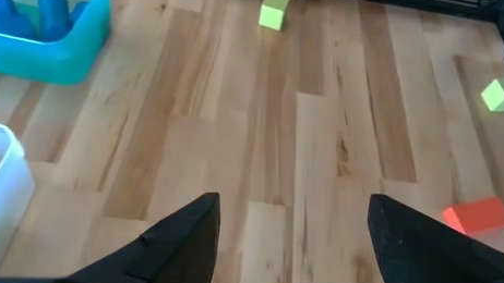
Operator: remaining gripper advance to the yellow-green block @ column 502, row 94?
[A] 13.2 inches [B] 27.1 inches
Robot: [A] 13.2 inches
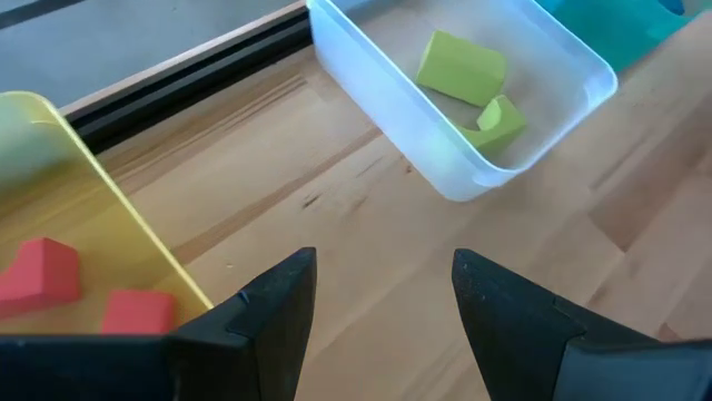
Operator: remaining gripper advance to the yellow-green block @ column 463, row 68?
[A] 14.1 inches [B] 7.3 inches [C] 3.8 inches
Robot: [B] 7.3 inches
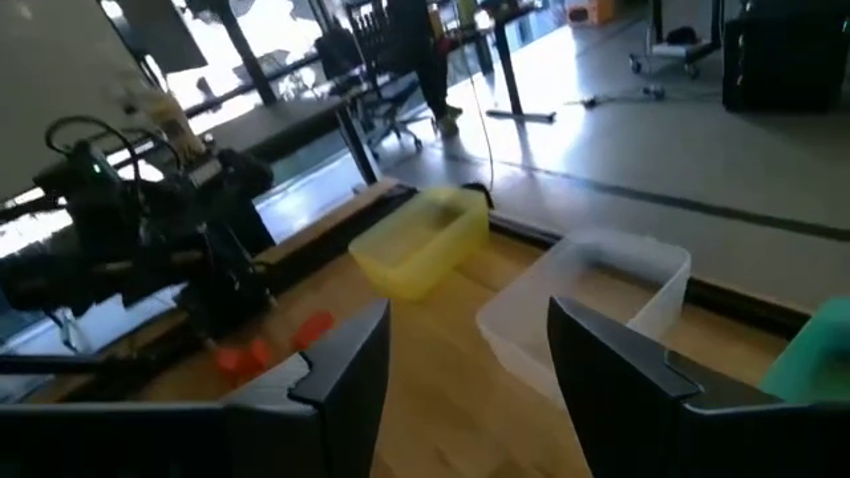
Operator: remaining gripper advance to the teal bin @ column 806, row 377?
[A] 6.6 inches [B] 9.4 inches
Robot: [A] 6.6 inches
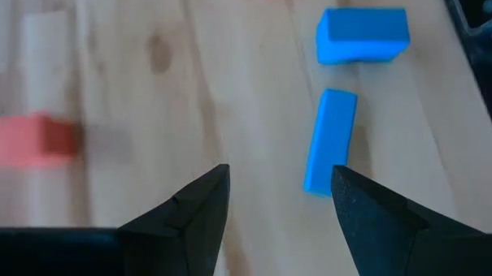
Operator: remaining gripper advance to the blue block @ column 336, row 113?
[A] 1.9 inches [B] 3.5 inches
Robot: [B] 3.5 inches
